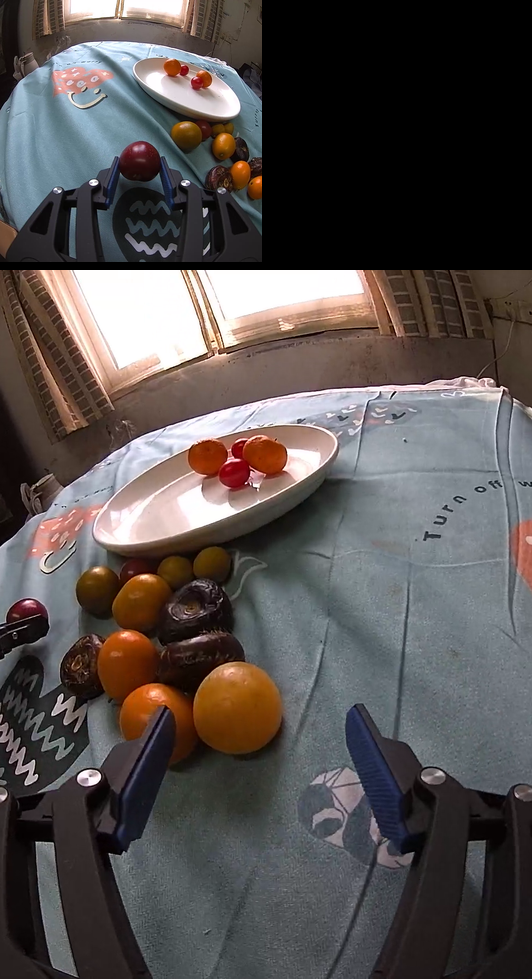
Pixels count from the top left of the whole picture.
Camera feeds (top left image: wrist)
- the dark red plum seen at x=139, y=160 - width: 3.7 cm
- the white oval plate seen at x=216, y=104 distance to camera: 23.5 cm
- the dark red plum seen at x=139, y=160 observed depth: 9.8 cm
